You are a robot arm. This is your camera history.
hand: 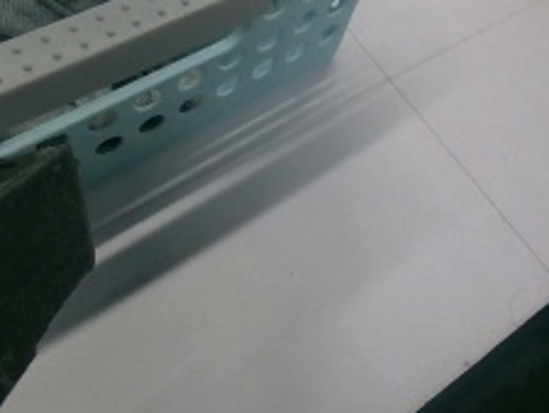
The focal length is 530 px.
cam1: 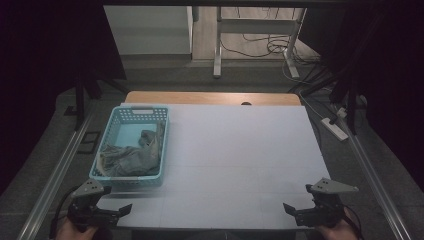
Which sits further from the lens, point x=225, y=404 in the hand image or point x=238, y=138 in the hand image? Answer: point x=238, y=138 in the hand image
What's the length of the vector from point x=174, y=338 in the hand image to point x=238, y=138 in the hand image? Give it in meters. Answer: 0.077
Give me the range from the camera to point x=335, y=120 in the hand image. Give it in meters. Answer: 0.210
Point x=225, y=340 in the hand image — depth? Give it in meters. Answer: 0.170
